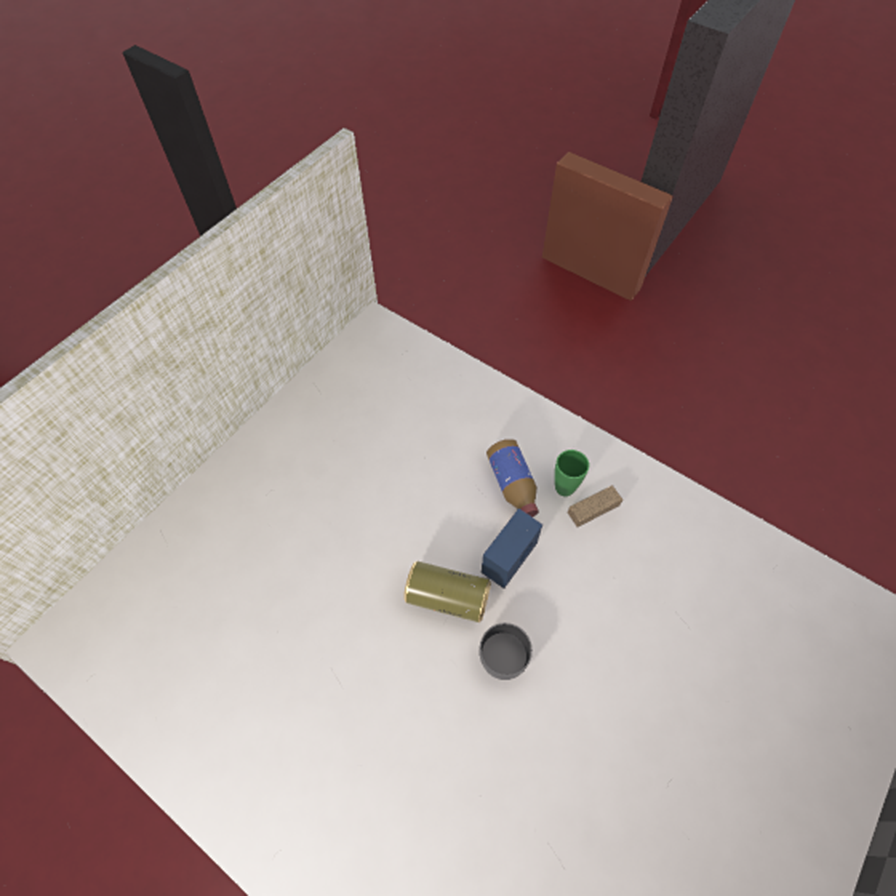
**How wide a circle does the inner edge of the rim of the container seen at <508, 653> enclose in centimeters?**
approx. 7 cm

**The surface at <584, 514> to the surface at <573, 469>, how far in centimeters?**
approx. 8 cm

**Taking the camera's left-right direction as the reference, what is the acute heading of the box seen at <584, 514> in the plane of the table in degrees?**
approx. 27°

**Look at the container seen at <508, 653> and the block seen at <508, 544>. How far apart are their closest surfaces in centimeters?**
approx. 6 cm

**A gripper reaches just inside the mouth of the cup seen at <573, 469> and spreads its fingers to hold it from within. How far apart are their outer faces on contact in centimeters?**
approx. 5 cm

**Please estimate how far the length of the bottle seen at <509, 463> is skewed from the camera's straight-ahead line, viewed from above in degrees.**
approx. 18°

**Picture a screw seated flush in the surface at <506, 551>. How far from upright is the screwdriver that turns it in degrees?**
approx. 0°

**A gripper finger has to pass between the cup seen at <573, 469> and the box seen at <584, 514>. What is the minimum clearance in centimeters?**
approx. 2 cm

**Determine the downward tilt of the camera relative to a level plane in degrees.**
approx. 59°

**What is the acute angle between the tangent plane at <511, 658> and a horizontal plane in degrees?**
approx. 0°

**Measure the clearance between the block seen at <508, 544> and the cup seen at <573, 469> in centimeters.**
approx. 9 cm

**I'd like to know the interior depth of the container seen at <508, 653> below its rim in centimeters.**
approx. 4 cm

